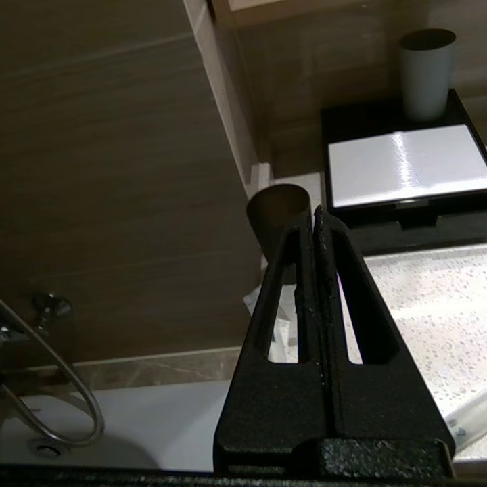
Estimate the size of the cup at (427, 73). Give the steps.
Physical size: about 12.5 cm
Edge pixels: (427, 29), (427, 121)
Size in the image = 121 - 29 = 92 px
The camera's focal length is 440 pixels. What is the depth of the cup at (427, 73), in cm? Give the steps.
Distance from the camera = focal length * physical size / size in the image = 440 * 12.5 / 92 = 59.8 cm
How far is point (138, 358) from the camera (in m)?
0.85
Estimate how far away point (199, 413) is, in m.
0.72
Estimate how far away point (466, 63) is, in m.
0.68
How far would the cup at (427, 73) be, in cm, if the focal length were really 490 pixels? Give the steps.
Distance from the camera = focal length * physical size / size in the image = 490 * 12.5 / 92 = 66.6 cm
